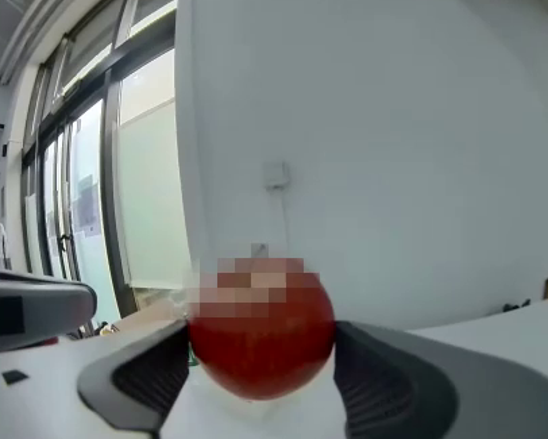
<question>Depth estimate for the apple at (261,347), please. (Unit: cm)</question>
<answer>Somewhere near 7 cm.</answer>
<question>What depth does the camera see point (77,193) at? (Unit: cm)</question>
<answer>The camera is 135 cm from point (77,193).</answer>
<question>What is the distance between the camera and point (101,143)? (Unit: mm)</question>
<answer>Close to 1169 mm.</answer>
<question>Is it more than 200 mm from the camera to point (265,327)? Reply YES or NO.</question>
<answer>NO</answer>
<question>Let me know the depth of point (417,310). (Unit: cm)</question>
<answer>It's roughly 55 cm from the lens.</answer>
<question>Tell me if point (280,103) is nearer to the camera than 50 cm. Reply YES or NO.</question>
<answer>NO</answer>
